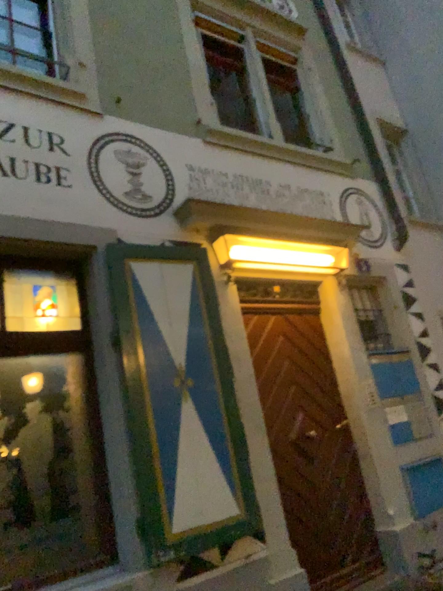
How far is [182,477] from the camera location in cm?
291

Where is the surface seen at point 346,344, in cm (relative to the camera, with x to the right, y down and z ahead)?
(110, 48, 435)

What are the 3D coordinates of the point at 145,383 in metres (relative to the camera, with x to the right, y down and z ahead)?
(-0.45, 0.56, 2.96)

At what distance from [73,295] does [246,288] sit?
1.35 meters

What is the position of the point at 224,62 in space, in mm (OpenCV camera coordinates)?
(34, -2279, 4977)

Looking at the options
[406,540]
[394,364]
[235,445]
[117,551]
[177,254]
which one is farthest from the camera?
[394,364]

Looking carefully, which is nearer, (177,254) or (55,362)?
(55,362)

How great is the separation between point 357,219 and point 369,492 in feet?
8.29

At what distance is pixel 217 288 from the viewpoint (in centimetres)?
360

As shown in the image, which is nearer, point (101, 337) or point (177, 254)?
point (101, 337)

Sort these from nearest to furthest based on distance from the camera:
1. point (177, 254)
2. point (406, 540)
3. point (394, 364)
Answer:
point (177, 254), point (406, 540), point (394, 364)

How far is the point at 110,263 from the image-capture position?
321 cm

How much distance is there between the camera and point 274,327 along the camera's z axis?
412 centimetres

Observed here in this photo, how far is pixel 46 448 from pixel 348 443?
2.48m

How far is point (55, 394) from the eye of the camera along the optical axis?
9.69 feet

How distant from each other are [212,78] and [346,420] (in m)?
3.38

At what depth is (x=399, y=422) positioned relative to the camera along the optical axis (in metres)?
4.35

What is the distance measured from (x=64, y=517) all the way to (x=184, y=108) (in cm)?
318

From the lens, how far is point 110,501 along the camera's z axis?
289 centimetres

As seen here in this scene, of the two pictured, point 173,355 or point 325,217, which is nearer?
point 173,355

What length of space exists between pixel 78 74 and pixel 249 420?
109 inches

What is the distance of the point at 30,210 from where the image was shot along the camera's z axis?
303cm

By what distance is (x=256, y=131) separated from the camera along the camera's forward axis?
4.82 m
